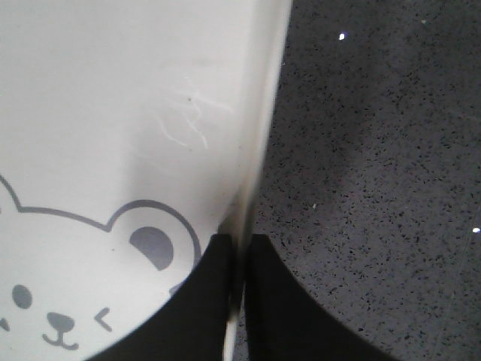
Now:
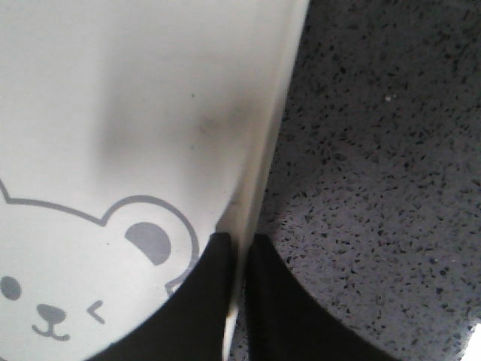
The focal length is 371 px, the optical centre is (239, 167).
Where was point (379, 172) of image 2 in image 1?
[363, 158]
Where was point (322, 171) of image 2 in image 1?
[333, 157]
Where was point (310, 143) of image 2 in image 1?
[327, 142]
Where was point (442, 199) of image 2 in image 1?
[397, 174]
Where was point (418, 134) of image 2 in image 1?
[381, 138]
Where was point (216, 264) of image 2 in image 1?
on the gripper
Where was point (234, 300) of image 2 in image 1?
on the gripper
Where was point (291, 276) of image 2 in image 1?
on the gripper
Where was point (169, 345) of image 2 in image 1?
on the gripper
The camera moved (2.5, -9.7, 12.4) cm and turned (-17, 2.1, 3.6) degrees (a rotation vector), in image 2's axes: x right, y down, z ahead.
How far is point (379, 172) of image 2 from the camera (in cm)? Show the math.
In image 1: (363, 158)
Lens distortion: small
Corrected for the turn = (363, 158) rotated by (17, -2.1, -3.6) degrees = (350, 37)
Disparity in y = 37 − 172 = -135 px
Pixels from centre = 37 − 167 = -130 px
Depth = (focal length × move down − pixels from centre × move ahead) ÷ disparity = (371 × (-9.7) − (-130) × 12.4) ÷ (-135) = (-3598.7 − (-1612)) ÷ (-135) = -1986.7 ÷ (-135) = 14.7 cm
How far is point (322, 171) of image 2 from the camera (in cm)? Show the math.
In image 1: (333, 157)
Lens distortion: small
Corrected for the turn = (333, 157) rotated by (17, -2.1, -3.6) degrees = (319, 37)
Disparity in y = 37 − 171 = -134 px
Pixels from centre = 37 − 167 = -130 px
Depth = (focal length × move down − pixels from centre × move ahead) ÷ disparity = (371 × (-9.7) − (-130) × 12.4) ÷ (-134) = (-3598.7 − (-1612)) ÷ (-134) = -1986.7 ÷ (-134) = 14.8 cm
